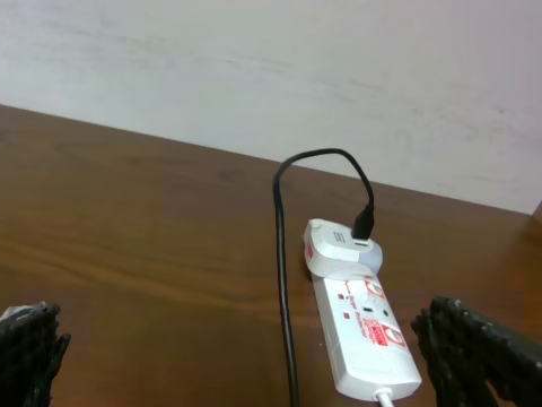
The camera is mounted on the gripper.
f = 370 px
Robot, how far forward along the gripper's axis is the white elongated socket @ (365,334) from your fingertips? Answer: 0.15 m.
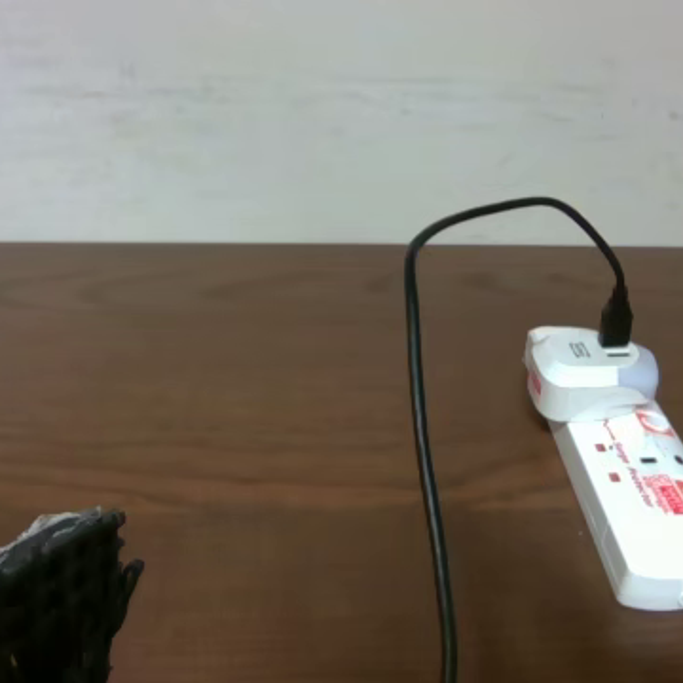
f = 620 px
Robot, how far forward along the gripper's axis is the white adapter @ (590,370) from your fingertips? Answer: 0.23 m.
